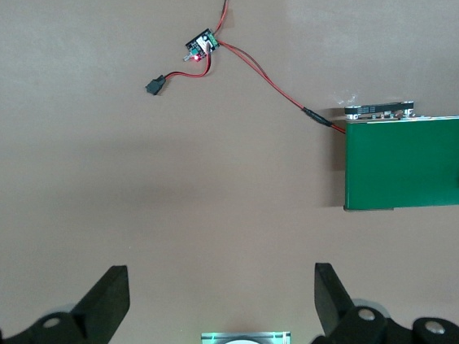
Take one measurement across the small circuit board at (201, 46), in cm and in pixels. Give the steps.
Physical span: about 6.6 cm
Opposite edges: (184, 59), (214, 37)
Span in pixels = sqrt((214 - 184)^2 + (59 - 37)^2) = 37 px
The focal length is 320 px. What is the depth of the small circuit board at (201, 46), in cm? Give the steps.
Depth = focal length * physical span / span in pixels = 320 * 6.6 / 37 = 57.1 cm
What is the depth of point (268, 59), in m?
0.551
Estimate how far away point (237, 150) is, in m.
0.590
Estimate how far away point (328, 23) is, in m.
0.534
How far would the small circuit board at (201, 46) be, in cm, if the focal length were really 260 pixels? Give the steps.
Depth = focal length * physical span / span in pixels = 260 * 6.6 / 37 = 46.4 cm
